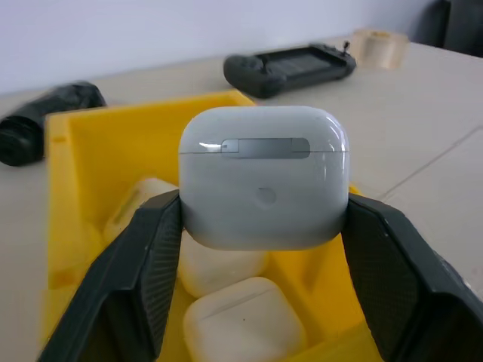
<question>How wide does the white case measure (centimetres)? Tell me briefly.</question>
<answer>5.1 centimeters wide.</answer>
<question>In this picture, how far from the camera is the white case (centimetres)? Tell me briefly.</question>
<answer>8.8 centimeters, roughly.</answer>
